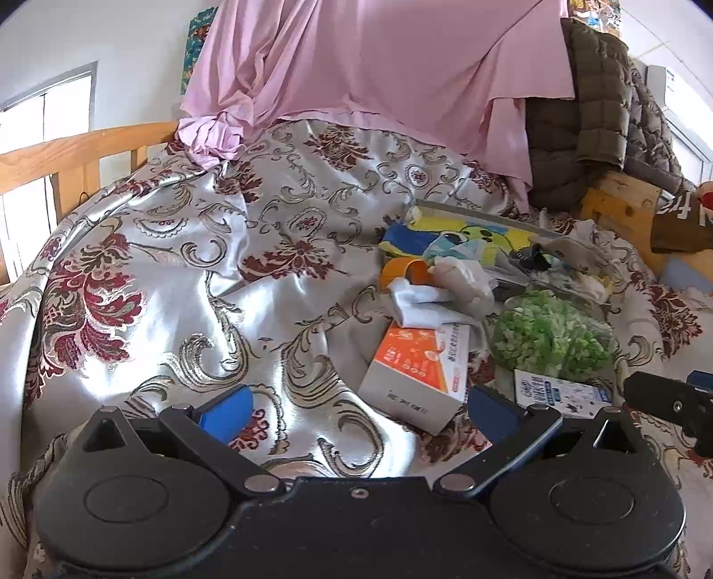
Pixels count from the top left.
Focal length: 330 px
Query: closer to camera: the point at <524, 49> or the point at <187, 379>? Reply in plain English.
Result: It looks like the point at <187, 379> is nearer.
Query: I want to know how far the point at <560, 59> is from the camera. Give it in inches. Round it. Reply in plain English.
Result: Roughly 24 inches.
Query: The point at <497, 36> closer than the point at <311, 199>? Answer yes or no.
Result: No
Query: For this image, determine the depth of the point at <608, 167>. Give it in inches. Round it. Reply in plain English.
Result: Maybe 25 inches.
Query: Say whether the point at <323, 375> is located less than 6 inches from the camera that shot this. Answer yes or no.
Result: No
